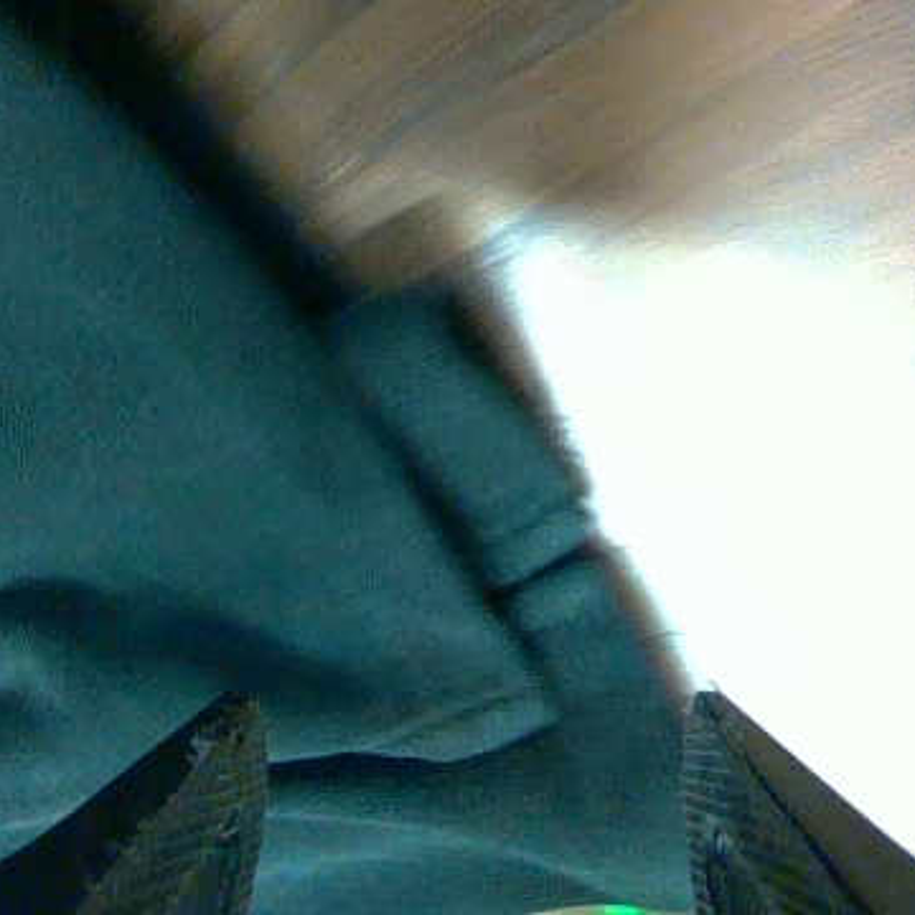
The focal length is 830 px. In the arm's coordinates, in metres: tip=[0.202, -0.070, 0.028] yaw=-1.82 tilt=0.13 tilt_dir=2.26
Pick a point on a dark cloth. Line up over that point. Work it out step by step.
Dark cloth: pixel (80, 496)
Spot straight below the gripper: (496, 534)
Error right in the picture: about -0.068 m
Error up in the picture: about 0.004 m
Picture right, in the arm's axes = (cos(yaw), sin(yaw)) = (cos(-1.82), sin(-1.82)) = (-0.247, -0.969)
Picture up, in the arm's axes = (-sin(yaw), cos(yaw)) = (0.969, -0.247)
Move = error right * picture right + error up * picture up = -0.068 * (-0.247, -0.969) + 0.004 * (0.969, -0.247) = (0.021, 0.065) m
New position = tip + move = (0.202, -0.070) + (0.021, 0.065) = (0.223, -0.005) m
Distance to move = sqrt(0.021^2 + 0.065^2) = 0.068 m
Lined up to begin with (within 0.02 m)? 0.068 >= 0.02, so no
